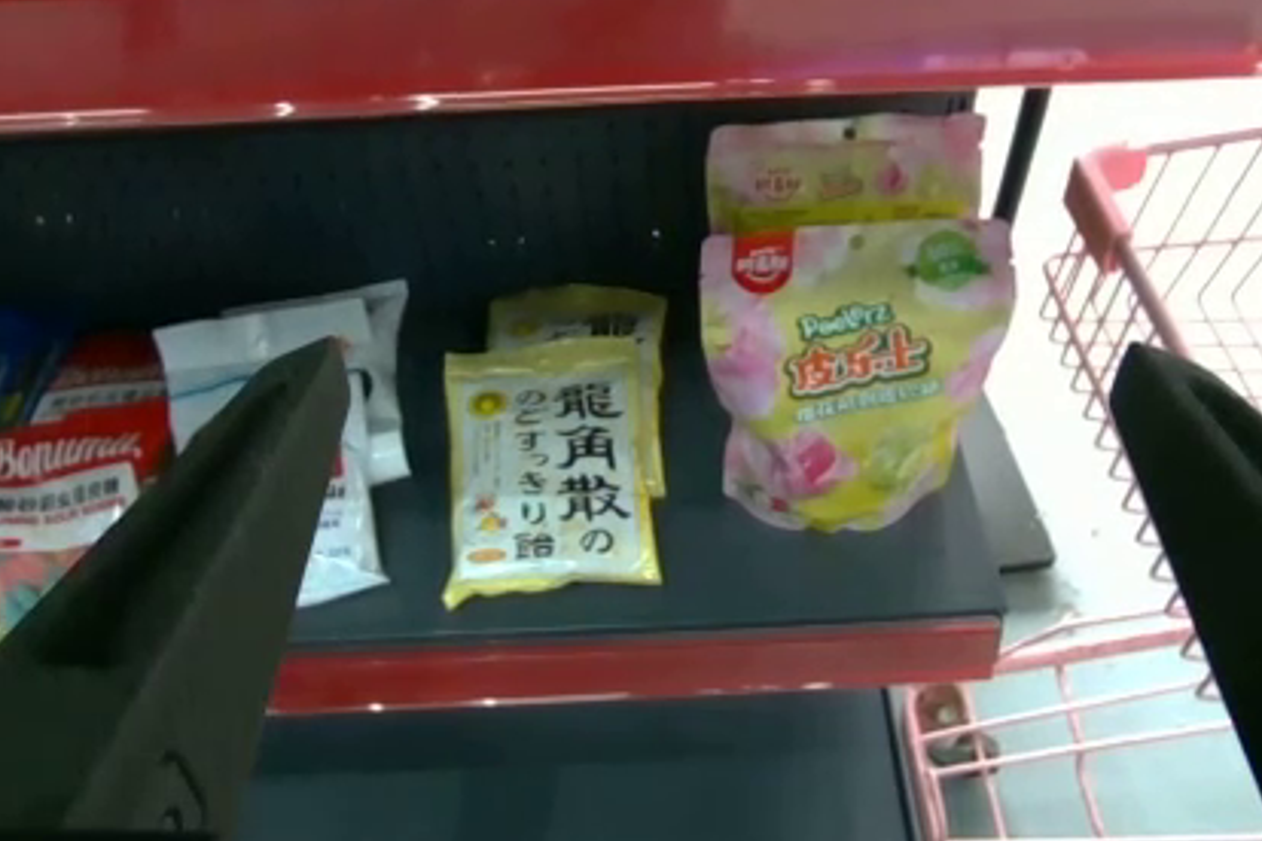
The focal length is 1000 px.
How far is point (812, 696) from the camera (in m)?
1.015
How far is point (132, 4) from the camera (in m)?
0.276
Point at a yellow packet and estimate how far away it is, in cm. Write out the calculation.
Position in the image: (547, 409)
Edge pixels: (452, 479), (635, 462)
Span in the image = sqrt((635 - 452)^2 + (479 - 462)^2) = 184 px
Real span ≈ 12.0 cm
Depth = focal length * real span / span in the image = 1000 * 12.0 / 184 = 65.2 cm
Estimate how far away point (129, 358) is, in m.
0.744
